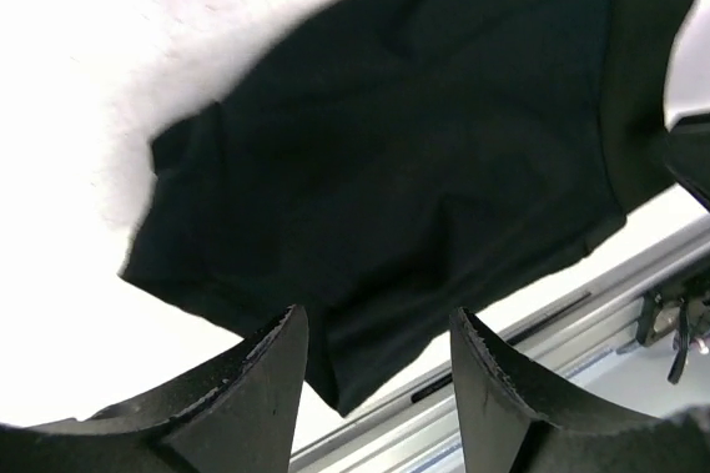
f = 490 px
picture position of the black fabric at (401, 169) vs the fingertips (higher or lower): higher
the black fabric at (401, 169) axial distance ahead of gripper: 7.1 cm
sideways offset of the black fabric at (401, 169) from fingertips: 0.6 cm to the right
